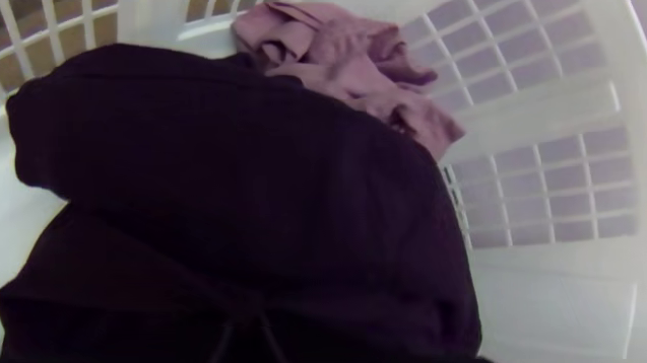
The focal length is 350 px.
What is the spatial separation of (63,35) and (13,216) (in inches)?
4.76

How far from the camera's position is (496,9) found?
0.205 metres

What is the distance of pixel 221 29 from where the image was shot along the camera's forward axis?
234 mm

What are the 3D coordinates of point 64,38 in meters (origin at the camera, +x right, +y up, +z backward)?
(-0.136, 0.086, -0.143)

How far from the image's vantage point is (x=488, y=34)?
8.61 inches

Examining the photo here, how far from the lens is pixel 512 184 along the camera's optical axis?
0.830ft

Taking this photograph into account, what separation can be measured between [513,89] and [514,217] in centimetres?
10.1

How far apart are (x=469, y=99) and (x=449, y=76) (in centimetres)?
2.3

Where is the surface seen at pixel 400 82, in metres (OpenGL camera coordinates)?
(0.055, 0.068, -0.233)

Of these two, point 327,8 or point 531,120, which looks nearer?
point 531,120

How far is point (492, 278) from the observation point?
27.9cm

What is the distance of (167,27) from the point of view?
198 millimetres

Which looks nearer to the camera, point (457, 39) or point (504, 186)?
point (457, 39)

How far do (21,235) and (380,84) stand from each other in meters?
0.246

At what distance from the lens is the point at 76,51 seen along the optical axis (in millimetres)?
158

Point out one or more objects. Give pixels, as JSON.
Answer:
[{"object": "dark garment", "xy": [240, 182]}]

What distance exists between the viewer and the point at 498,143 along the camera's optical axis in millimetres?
251

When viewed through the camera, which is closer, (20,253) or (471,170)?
(20,253)
